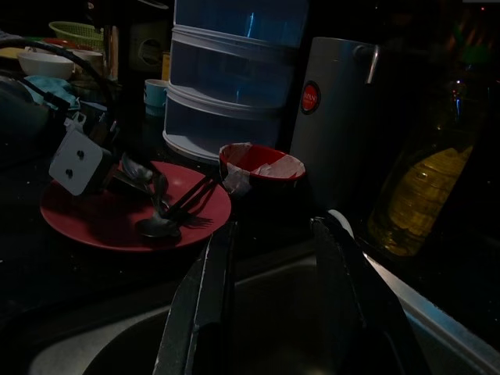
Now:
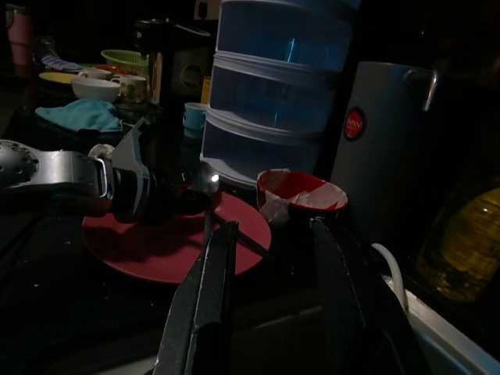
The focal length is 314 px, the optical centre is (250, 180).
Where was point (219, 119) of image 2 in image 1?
[181, 96]
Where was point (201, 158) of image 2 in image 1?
[165, 136]
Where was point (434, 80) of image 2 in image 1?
[376, 54]
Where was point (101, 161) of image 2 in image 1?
moved
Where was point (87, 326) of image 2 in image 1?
[57, 294]
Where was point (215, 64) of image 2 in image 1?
[173, 39]
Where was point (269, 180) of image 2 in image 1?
[232, 153]
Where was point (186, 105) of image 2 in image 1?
[146, 81]
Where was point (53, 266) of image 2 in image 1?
[17, 243]
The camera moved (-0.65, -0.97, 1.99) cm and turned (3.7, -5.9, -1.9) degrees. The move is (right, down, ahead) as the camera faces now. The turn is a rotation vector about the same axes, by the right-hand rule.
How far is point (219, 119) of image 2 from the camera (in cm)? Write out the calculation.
Match in image 1: (181, 96)
Lens distortion: small
With the camera's turn undone = (181, 96) rotated by (-3.7, 5.9, 1.9) degrees = (217, 117)
Disparity in x = 217 - 219 = -2 px, too small to triangulate
Depth: about 58.4 cm
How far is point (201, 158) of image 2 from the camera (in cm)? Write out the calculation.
Match in image 1: (165, 136)
Lens distortion: small
With the camera's turn undone = (165, 136) rotated by (-3.7, 5.9, 1.9) degrees = (200, 155)
Disparity in y = 155 - 158 = -3 px, too small to triangulate
Depth: about 65.1 cm
